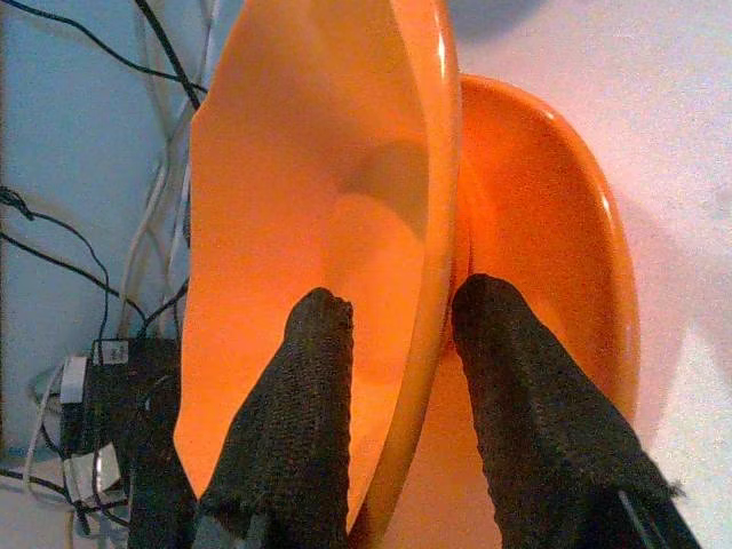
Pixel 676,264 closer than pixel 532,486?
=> No
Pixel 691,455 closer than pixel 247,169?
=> Yes
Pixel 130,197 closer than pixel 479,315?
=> No
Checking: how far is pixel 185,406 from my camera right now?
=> 0.221 metres
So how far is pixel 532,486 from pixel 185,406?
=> 0.196 metres
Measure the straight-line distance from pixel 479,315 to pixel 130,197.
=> 0.473 metres
